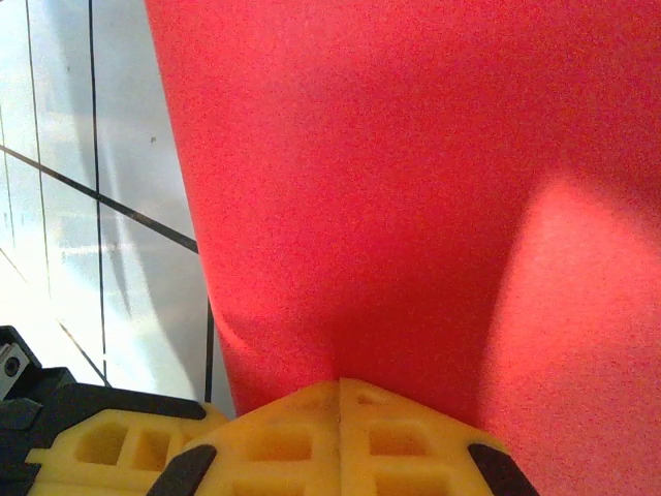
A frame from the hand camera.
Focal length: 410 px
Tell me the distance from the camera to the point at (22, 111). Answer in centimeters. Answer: Its depth is about 26 cm.
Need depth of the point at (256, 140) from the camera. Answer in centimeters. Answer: Estimated at 10 cm.
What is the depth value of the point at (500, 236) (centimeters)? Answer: About 6 cm.
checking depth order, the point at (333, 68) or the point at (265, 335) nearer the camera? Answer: Should be the point at (333, 68).
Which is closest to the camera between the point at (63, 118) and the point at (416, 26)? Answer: That's the point at (416, 26).
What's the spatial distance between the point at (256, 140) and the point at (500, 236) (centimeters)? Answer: Straight line: 6 cm.
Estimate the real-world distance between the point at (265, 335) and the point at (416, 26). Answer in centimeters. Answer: Roughly 8 cm in a straight line.
